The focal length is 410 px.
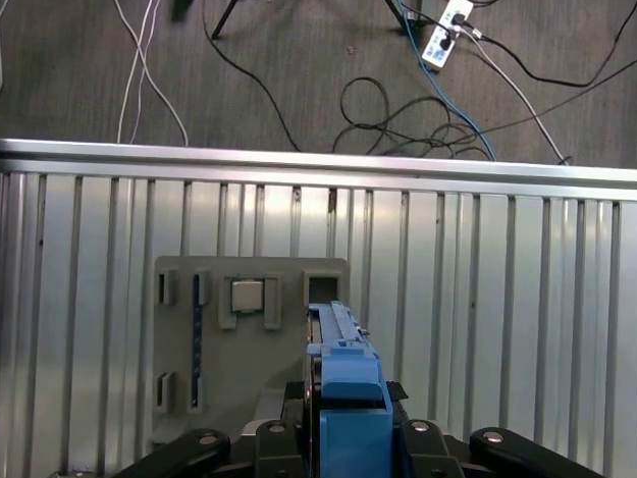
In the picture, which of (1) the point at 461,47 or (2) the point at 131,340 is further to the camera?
(1) the point at 461,47

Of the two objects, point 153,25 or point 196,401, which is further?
point 153,25

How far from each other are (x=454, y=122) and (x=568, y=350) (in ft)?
3.339

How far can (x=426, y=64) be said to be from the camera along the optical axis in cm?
130.6

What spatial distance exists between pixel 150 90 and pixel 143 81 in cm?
3.8

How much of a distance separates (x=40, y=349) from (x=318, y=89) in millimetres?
1106

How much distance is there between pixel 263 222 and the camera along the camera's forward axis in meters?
0.445

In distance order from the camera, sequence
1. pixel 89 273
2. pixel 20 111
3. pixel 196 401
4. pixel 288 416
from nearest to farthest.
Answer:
pixel 288 416
pixel 196 401
pixel 89 273
pixel 20 111

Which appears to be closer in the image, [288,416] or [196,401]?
[288,416]

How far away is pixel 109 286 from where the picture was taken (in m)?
0.441

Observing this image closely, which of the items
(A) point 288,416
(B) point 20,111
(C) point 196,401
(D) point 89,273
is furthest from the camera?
(B) point 20,111

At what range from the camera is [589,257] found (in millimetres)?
452

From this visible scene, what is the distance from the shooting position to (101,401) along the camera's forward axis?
1.422 ft

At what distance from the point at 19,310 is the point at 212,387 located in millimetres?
229

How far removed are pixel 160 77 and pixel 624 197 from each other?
4.235 feet

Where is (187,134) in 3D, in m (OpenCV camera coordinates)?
(-0.422, -0.337, 1.295)

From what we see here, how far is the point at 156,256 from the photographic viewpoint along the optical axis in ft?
1.442

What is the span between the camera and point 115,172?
44.2 cm

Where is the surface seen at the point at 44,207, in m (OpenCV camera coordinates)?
(-0.305, -0.035, 0.443)

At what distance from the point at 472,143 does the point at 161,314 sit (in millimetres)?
1176

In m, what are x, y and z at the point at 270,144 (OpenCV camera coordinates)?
(-0.154, -0.304, 1.302)

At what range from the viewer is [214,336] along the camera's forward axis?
429 millimetres

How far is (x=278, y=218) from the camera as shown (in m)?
0.446
